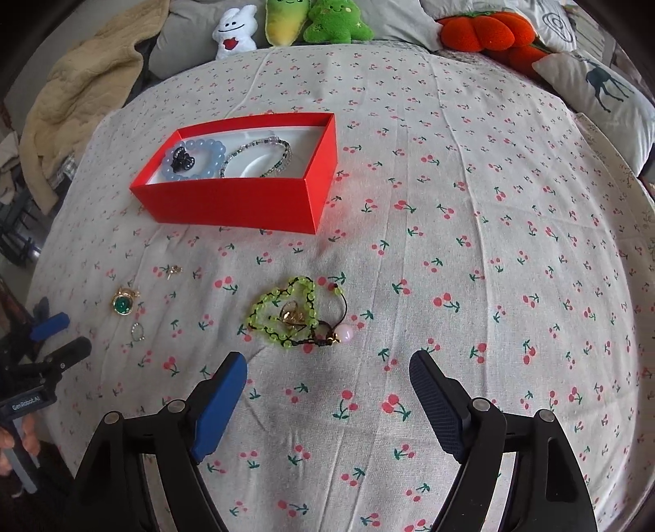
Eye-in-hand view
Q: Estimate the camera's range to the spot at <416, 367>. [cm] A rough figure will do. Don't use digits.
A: Ten centimetres
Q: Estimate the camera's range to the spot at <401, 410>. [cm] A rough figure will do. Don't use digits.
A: Thirteen centimetres
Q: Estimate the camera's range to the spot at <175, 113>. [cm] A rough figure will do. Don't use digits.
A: Thirty-one centimetres
